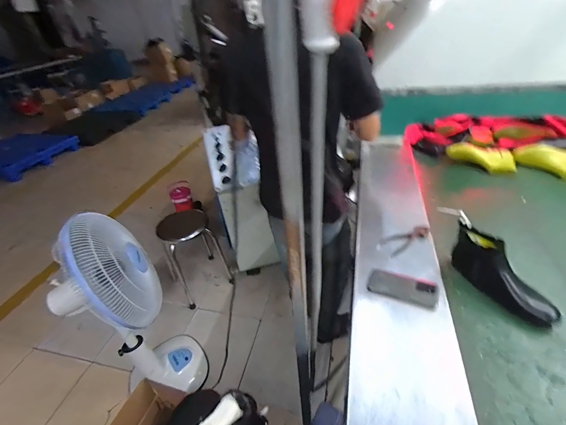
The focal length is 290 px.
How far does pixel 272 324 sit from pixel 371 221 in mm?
878

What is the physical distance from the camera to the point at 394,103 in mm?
1616

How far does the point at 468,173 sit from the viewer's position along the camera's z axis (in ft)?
4.060

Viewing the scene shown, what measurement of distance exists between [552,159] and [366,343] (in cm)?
117.1

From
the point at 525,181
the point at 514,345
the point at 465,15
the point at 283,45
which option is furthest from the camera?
the point at 465,15

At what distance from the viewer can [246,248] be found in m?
1.754

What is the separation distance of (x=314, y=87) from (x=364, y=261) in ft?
1.988

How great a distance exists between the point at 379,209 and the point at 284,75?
0.800 m

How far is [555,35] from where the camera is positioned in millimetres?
1186

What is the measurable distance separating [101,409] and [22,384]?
1.721 ft

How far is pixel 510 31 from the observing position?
1.247m

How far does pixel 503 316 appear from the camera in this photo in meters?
0.710

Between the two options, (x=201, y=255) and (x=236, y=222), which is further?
(x=201, y=255)

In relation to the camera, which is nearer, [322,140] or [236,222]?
[322,140]

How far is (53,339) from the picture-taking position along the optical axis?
159.5cm

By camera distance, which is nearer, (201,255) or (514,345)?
(514,345)

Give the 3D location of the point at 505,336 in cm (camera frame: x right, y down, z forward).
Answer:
(52.2, 29.0, 67.2)

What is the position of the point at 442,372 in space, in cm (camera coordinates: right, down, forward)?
(32.5, 32.6, 58.3)

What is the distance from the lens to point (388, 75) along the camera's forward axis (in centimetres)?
153.2

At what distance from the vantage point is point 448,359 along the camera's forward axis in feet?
1.986

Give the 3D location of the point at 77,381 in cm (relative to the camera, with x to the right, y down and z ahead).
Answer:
(-102.5, 84.4, 142.9)

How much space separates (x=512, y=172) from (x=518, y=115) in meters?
0.401

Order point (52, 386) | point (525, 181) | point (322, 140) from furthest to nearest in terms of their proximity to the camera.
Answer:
1. point (52, 386)
2. point (525, 181)
3. point (322, 140)
